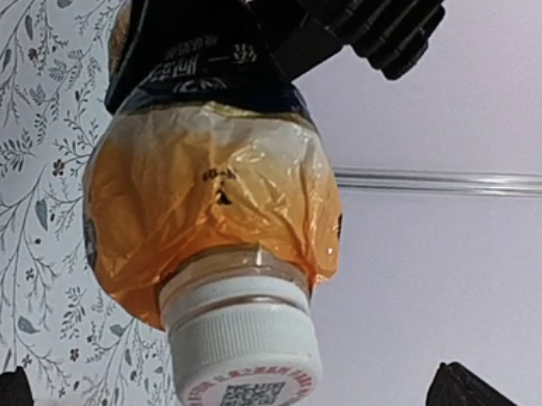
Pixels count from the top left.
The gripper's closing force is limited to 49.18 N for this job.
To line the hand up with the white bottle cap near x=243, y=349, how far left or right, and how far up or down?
You'd go 0.2 cm right and 2.4 cm up.
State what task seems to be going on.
A gripper seems to be handling a capped bottle.
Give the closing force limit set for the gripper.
49.18 N
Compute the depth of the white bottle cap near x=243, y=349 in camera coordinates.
Maybe 7.8 cm.
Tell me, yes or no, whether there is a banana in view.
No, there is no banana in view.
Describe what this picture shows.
A bottle with a white cap and a crinkled orange, white and dark blue wrapper is tipped cap-down near black gripper parts, with a leafy patterned surface on the left and a plain pale surface on the right.
